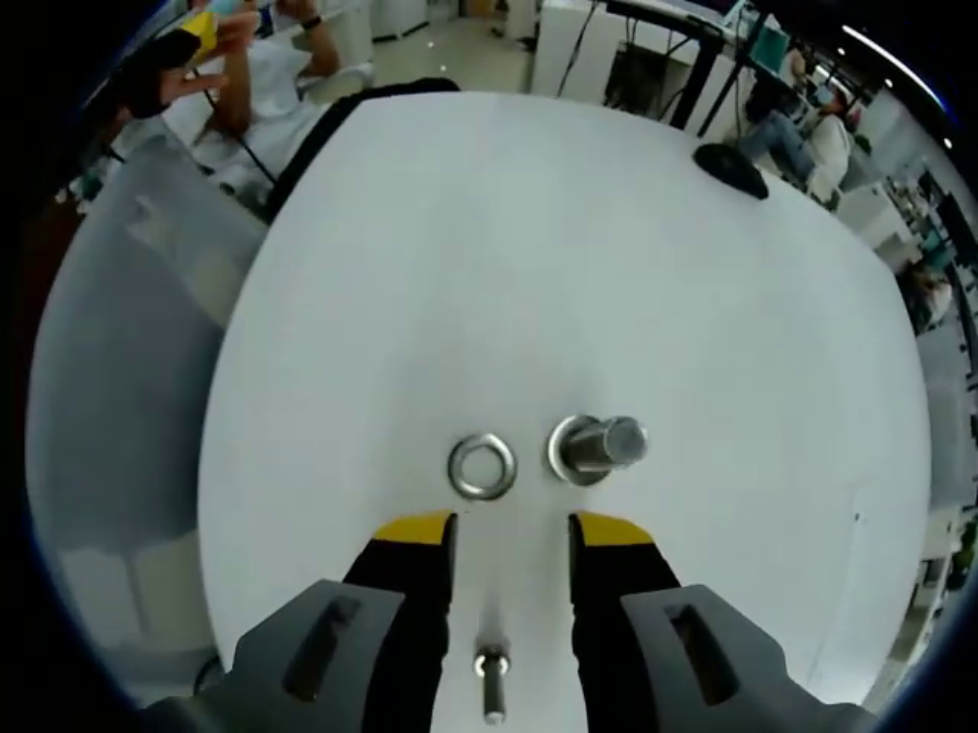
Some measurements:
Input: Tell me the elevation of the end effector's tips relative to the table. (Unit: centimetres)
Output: 3.2 cm
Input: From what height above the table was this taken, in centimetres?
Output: 17.0 cm
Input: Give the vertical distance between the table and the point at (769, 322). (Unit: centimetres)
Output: 0.0 cm
